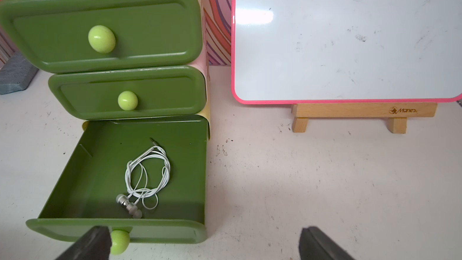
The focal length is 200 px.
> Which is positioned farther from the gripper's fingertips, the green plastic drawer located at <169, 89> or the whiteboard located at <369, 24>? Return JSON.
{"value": "whiteboard"}
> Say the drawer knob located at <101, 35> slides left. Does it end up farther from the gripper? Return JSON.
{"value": true}
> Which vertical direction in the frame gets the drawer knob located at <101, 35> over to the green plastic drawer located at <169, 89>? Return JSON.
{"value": "down"}
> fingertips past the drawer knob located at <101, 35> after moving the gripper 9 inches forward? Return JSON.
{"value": true}
